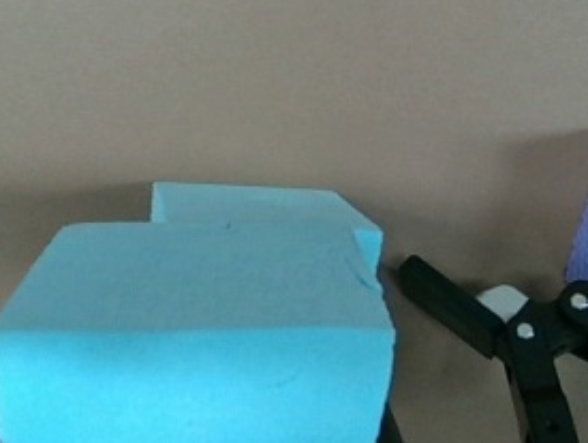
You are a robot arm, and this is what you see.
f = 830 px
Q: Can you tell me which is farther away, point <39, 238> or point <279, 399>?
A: point <39, 238>
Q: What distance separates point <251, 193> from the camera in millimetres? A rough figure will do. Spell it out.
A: two hundred sixty-nine millimetres
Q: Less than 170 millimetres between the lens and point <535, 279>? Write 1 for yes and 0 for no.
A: 0
